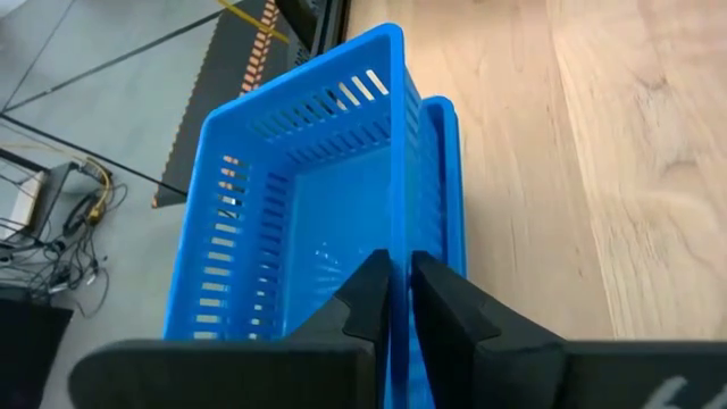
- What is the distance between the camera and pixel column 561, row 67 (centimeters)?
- 21.7cm
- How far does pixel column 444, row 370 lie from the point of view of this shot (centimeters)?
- 7.5cm
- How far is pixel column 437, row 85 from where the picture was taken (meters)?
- 0.253m
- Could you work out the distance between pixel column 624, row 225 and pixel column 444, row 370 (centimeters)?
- 14.2cm
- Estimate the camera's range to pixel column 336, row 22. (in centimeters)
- 31.6cm
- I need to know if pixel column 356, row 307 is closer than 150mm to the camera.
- Yes
